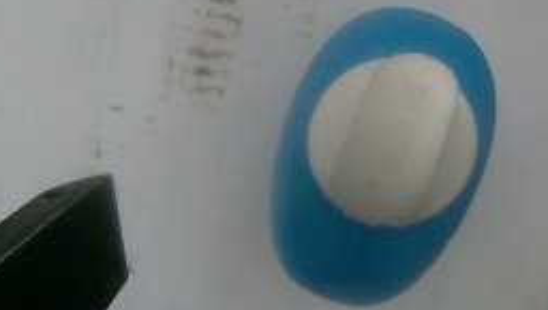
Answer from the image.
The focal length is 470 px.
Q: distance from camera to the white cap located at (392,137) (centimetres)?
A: 8.2 centimetres.
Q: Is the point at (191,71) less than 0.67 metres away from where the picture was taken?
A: Yes.
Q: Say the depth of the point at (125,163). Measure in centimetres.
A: 30.3 centimetres.
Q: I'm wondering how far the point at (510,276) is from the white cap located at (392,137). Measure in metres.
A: 0.229 metres.
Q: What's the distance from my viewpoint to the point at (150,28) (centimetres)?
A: 29.6 centimetres.
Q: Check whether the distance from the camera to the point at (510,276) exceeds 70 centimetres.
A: No.
